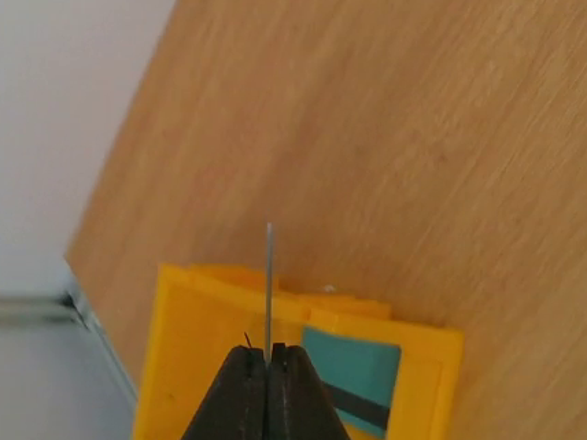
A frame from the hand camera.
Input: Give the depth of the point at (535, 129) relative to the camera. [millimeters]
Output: about 279 mm
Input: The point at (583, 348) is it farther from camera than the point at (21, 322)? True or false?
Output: false
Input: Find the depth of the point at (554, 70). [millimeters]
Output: about 275 mm
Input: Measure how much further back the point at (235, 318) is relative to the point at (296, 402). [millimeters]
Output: about 310 mm
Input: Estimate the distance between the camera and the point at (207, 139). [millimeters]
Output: about 446 mm
